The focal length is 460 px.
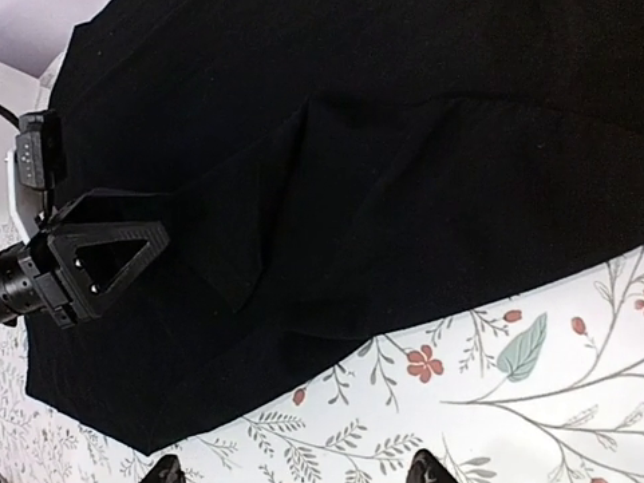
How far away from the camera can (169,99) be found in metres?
0.370

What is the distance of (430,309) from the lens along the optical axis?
20.6 cm

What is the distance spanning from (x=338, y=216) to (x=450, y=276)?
0.238 feet

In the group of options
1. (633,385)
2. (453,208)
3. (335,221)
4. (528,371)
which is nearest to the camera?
(633,385)

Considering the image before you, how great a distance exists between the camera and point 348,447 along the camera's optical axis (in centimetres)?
22.8

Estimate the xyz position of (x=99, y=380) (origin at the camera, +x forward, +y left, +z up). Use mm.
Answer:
(381, 208, -132)

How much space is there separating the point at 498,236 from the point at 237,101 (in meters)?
0.208

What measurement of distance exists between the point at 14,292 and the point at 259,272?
7.38 inches

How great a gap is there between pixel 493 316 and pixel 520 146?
7.8 centimetres

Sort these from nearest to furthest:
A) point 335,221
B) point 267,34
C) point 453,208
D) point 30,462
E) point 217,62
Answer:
point 453,208 → point 335,221 → point 267,34 → point 217,62 → point 30,462

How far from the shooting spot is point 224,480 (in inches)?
10.86

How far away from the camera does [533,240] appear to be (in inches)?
7.29

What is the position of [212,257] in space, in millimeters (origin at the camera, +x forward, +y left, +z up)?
(303, 74, -11)

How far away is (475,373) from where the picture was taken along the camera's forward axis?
19.6cm

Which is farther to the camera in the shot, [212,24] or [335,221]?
[212,24]

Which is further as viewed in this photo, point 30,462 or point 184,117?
point 30,462

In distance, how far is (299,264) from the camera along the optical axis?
0.847ft

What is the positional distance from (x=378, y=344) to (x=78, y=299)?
0.632 feet

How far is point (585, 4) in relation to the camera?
177 mm

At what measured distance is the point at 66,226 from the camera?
26.0 centimetres

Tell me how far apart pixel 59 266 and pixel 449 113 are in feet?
0.823

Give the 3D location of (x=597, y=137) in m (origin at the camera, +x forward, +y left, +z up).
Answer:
(0.173, -0.122, 0.045)

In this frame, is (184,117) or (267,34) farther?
(184,117)
